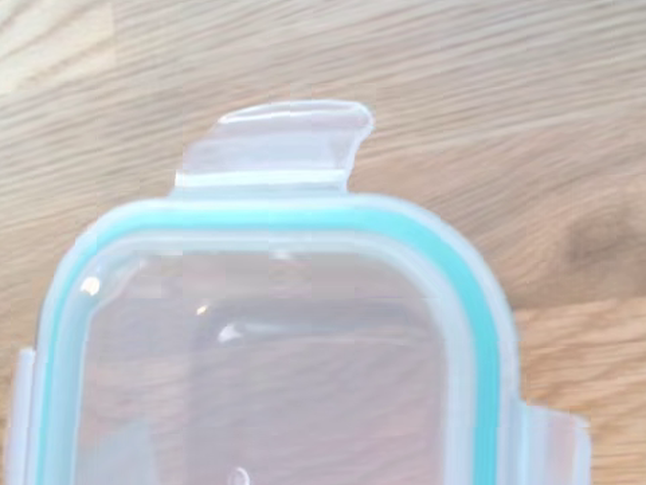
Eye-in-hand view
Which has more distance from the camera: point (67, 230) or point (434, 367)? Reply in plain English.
Point (67, 230) is deeper.
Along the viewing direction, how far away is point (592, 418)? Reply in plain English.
The depth is 21.9 cm.
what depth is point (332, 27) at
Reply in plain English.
Close to 25.9 cm.
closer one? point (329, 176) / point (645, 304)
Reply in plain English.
Point (645, 304) is nearer the lens.
